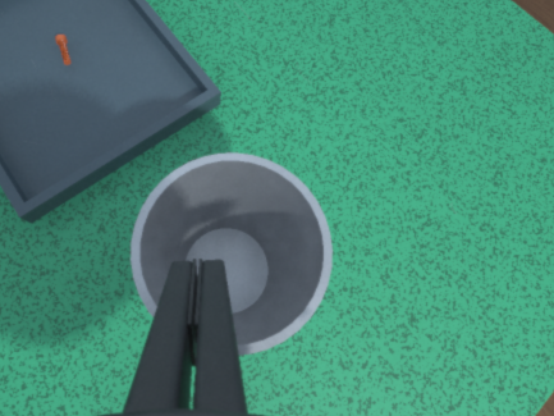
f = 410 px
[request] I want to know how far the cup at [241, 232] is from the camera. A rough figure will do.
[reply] about 22 cm
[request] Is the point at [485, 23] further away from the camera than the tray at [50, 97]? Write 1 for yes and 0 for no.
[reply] 1
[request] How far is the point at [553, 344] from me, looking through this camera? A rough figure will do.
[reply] about 23 cm
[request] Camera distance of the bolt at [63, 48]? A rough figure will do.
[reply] about 22 cm
